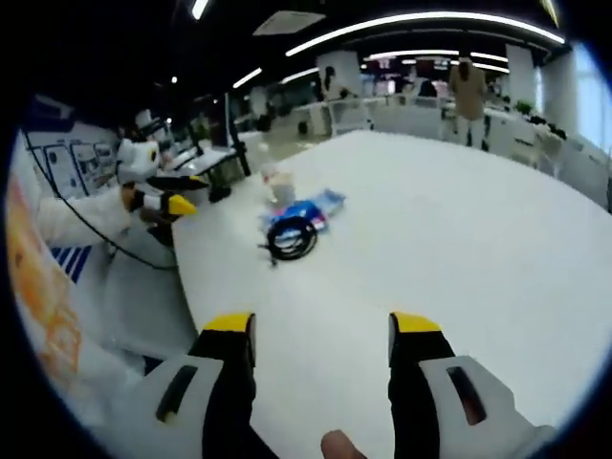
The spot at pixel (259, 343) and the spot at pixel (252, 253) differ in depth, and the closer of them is the spot at pixel (259, 343).
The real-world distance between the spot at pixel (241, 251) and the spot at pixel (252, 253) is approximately 40 mm.
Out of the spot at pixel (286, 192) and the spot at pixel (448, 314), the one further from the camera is the spot at pixel (286, 192).
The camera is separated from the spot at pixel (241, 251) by 462 mm.
